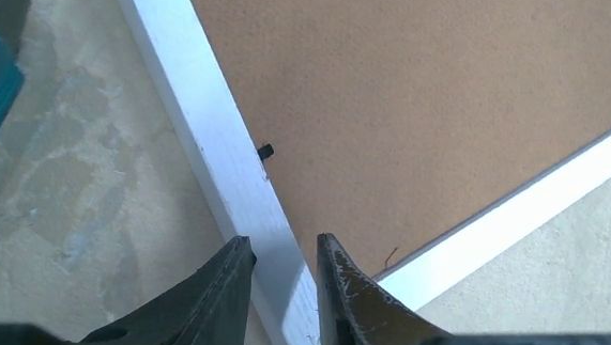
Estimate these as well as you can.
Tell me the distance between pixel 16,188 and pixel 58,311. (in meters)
0.04 m.
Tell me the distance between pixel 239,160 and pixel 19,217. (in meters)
0.07 m.
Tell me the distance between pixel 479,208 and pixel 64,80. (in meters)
0.18 m.
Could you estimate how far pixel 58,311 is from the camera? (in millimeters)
151 mm.
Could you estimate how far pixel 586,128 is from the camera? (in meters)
0.25 m.
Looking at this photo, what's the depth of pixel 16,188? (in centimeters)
15 cm.
